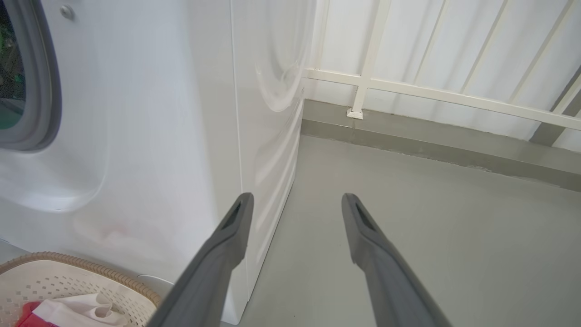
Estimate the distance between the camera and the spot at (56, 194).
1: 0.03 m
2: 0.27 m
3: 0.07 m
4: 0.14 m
2
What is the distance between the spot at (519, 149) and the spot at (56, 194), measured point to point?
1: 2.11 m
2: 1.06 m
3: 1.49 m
3
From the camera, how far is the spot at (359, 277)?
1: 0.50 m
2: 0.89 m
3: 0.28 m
1
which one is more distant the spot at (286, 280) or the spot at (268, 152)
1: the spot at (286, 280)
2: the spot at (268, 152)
1
